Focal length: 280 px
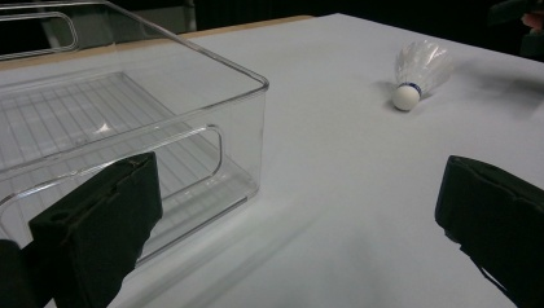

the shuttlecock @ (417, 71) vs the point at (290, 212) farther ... The shuttlecock @ (417, 71)
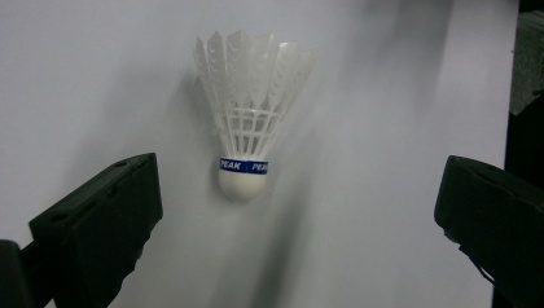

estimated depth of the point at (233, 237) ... 15.9 centimeters
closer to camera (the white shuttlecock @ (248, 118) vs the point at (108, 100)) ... The white shuttlecock @ (248, 118)
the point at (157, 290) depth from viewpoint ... 14.8 centimeters
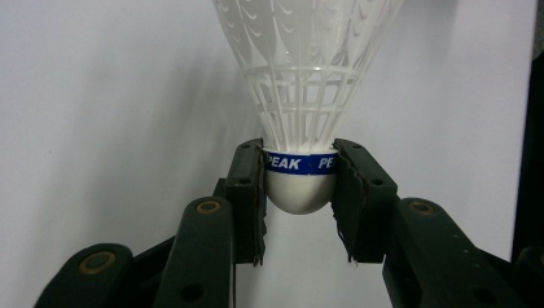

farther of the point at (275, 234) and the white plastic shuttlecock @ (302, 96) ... The point at (275, 234)
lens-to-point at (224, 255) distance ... 5.3 centimeters
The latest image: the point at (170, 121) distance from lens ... 15.0 centimeters
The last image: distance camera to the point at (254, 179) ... 7.2 centimeters
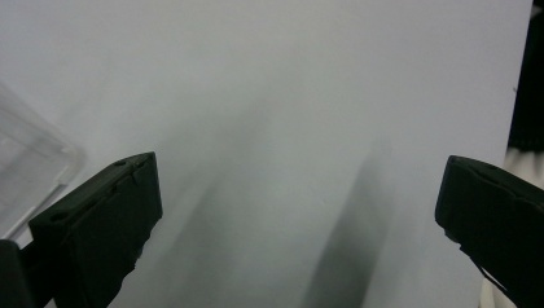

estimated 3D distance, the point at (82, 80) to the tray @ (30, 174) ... 4.8 centimeters
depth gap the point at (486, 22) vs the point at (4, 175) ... 8.1 centimeters
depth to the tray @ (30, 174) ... 11.2 centimeters
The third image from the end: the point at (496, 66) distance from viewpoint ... 21.1 centimeters
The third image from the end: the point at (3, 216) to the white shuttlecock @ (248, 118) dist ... 13.9 centimeters
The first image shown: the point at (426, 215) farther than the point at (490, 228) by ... 11.7 centimeters
